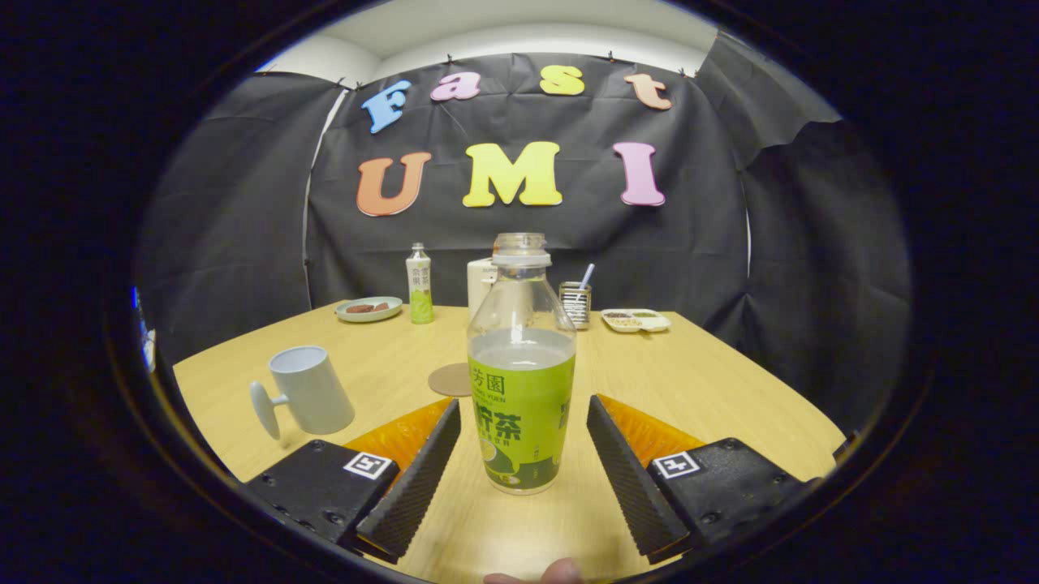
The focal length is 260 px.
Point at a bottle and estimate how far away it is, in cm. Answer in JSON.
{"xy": [521, 333], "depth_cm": 12.6}
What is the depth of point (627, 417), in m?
0.112
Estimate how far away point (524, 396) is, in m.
0.121
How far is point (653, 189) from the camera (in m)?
0.724
